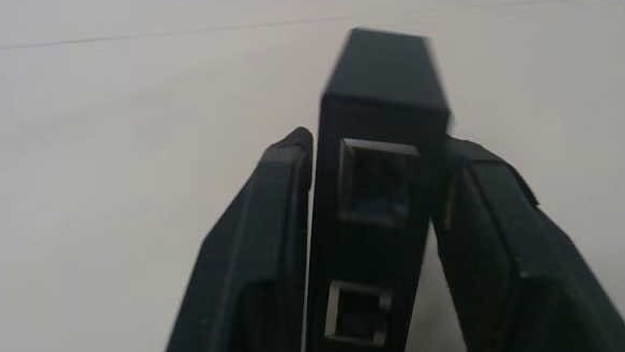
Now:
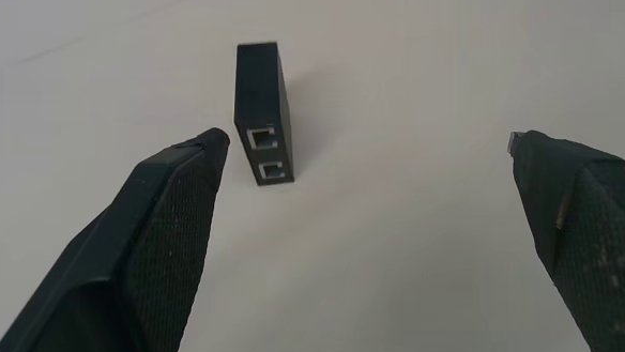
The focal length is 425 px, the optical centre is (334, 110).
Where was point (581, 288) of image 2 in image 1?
on the gripper
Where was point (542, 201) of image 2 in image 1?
on the gripper
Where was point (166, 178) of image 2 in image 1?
on the gripper
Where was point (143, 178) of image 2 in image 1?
on the gripper
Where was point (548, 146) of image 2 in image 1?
on the gripper
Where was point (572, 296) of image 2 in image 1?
on the gripper
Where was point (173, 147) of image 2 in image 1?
on the gripper
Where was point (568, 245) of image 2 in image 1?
on the gripper
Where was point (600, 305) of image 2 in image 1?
on the gripper
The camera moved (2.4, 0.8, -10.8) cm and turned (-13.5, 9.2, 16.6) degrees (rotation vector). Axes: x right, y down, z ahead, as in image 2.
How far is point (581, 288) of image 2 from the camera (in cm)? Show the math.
In image 1: it moves with the camera, so can't triangulate
Estimated depth ≈ 7.2 cm
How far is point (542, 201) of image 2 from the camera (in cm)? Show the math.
In image 1: it moves with the camera, so can't triangulate
Estimated depth ≈ 8.4 cm
